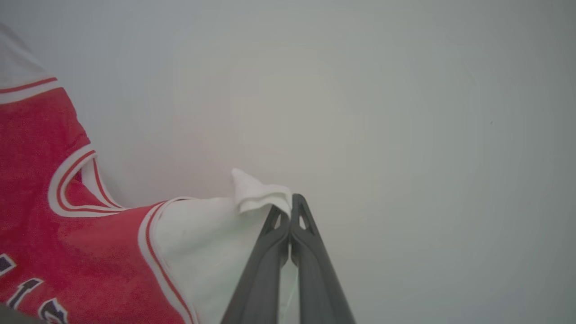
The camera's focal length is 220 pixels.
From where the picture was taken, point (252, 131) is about 10.6 inches away.
